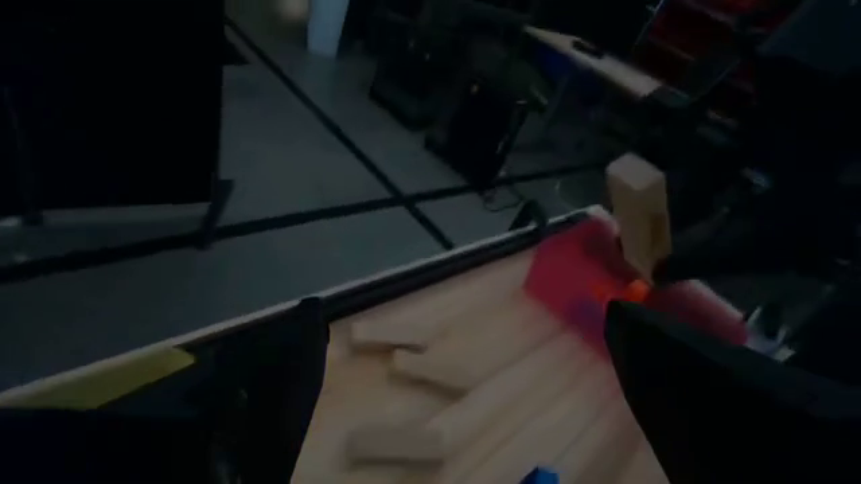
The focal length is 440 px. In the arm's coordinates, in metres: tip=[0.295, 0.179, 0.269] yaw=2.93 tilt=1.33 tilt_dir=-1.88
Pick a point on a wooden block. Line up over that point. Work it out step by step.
Wooden block: at (635, 179)
Spot straight below the gripper: below the image
Offset right in the image ≈ 0.076 m
Offset up in the image ≈ 0.095 m
Image right, in the arm's axes = (cos(yaw), sin(yaw)) = (cos(2.93), sin(2.93)) = (-0.978, 0.210)
Image up, in the arm's axes = (-sin(yaw), cos(yaw)) = (-0.210, -0.978)
Move = offset right · image right + offset up · image up = 0.076 · (-0.978, 0.210) + 0.095 · (-0.210, -0.978) = (-0.094, -0.077) m
Goal = tip + move = (0.295, 0.179) + (-0.094, -0.077) = (0.201, 0.102) m
Length of the move = √((-0.094)² + (-0.077)²) = 0.122 m
Lined up before the move (within 0.02 m)? 0.122 ≥ 0.02, so no
